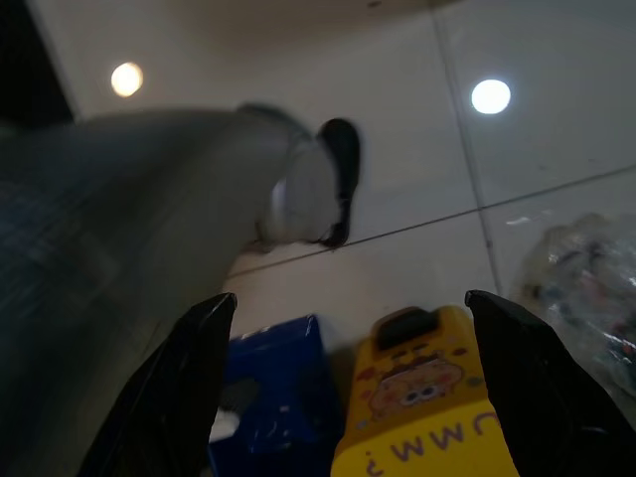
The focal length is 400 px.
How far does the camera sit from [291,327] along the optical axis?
0.67 metres

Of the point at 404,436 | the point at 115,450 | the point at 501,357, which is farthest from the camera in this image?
the point at 404,436

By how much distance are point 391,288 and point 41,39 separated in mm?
669

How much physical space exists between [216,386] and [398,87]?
56.8cm

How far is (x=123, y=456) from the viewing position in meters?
0.06

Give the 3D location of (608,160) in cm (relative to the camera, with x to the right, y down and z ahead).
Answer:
(40.8, -10.2, 56.3)

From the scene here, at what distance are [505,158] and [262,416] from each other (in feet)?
1.90

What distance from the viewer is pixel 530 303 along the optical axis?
1.967 ft

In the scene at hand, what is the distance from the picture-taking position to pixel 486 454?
0.37 metres

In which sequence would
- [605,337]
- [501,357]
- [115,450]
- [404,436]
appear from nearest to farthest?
1. [115,450]
2. [501,357]
3. [404,436]
4. [605,337]

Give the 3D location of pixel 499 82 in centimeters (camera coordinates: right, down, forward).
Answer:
(25.7, -21.3, 56.9)

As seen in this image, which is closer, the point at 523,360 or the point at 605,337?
the point at 523,360

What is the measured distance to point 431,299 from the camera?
2.093 feet

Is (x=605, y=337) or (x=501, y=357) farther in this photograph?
(x=605, y=337)

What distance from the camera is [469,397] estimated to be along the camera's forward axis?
15.42 inches

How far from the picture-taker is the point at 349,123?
600mm

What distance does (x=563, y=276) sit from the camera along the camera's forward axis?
1.883 feet

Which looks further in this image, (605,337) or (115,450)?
(605,337)

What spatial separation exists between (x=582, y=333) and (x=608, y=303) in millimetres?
52

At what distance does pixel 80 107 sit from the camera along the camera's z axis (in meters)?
0.64

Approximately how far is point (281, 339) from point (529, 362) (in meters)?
0.61

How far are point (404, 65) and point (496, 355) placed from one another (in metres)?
0.56

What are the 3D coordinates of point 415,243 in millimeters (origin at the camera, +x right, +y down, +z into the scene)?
(152, 17, 627)
